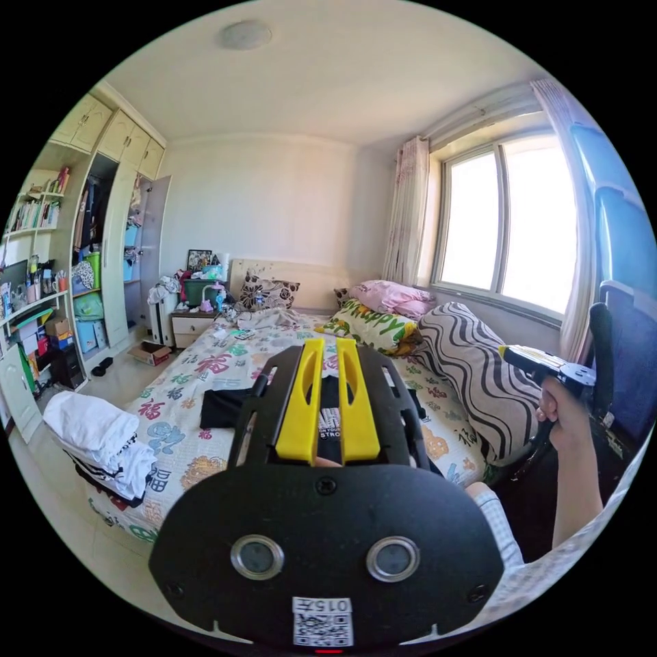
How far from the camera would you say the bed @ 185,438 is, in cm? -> About 57.4 cm.
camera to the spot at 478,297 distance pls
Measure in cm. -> About 152.4 cm from the camera.
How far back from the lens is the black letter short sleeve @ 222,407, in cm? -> Estimated at 78.4 cm.
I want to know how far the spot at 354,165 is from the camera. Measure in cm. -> Roughly 249.2 cm.
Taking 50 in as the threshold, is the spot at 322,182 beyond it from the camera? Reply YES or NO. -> YES
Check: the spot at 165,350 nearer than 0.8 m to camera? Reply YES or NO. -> NO
